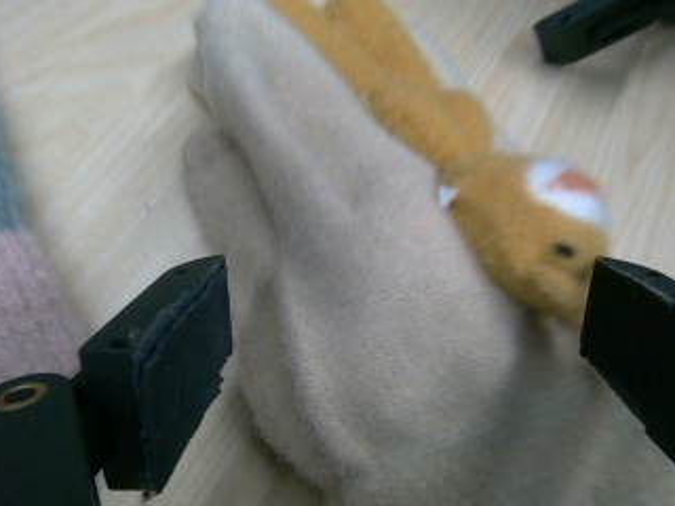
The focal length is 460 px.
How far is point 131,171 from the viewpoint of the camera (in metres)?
0.141

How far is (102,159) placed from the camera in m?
0.141

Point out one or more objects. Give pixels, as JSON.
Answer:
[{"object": "cream glove", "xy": [363, 317]}, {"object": "orange plush animal", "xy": [490, 190]}]

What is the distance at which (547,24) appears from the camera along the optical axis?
0.579 ft

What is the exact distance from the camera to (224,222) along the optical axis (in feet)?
0.443

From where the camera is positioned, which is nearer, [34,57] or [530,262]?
[530,262]

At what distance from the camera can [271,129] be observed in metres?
0.113

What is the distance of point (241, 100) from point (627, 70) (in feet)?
0.594

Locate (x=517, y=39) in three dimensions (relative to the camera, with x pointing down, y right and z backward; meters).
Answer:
(-0.095, 0.080, -0.197)

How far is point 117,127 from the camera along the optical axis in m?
0.147

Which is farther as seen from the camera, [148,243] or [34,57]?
[34,57]

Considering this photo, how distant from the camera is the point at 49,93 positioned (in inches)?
5.85

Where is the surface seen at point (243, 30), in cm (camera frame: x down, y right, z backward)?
(-6.3, -2.6, -13.2)

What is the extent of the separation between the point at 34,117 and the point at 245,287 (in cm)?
9.1

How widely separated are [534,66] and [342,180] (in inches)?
5.31

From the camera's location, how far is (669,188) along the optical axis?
172mm

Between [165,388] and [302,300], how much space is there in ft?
0.113

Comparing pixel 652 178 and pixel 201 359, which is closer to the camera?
pixel 201 359
